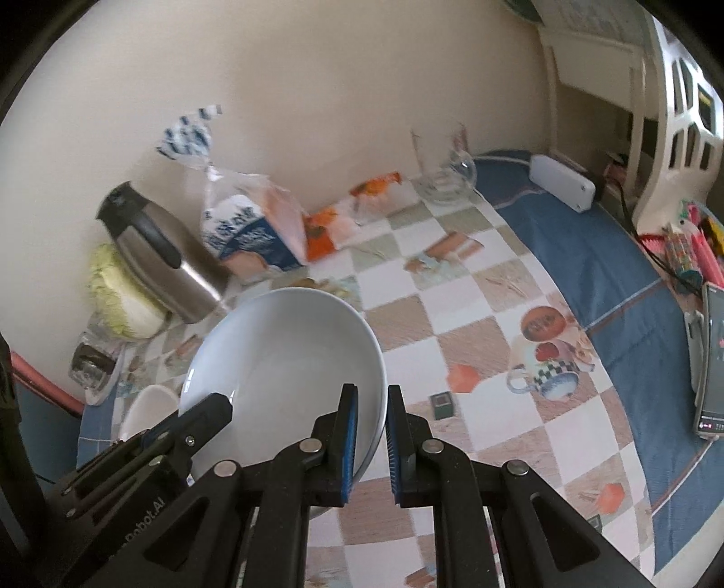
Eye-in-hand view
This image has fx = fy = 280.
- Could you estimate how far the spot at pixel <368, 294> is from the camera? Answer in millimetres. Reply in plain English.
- The depth of the spot at pixel <368, 294> is 337 mm.
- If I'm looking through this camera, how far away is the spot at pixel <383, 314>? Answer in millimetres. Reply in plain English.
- The distance between the lens and the spot at pixel <383, 314> is 314 mm.
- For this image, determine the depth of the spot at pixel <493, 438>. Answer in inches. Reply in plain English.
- The z-distance from the camera to the spot at pixel <493, 438> is 8.1 in.
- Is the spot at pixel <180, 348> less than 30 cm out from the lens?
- No.
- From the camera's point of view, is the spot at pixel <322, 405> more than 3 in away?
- Yes.
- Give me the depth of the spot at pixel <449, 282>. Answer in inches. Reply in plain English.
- From the lens, the spot at pixel <449, 282> is about 12.2 in away.
